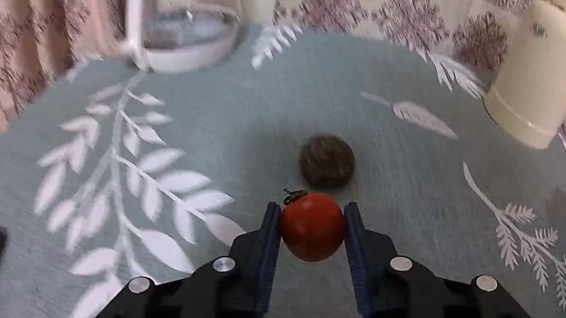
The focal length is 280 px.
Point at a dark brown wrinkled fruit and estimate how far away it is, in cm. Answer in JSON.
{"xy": [327, 157], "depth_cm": 19.9}
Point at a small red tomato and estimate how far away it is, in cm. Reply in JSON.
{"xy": [311, 224], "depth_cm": 10.8}
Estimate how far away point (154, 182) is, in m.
0.184
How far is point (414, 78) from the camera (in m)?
0.362
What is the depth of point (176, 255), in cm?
14.8
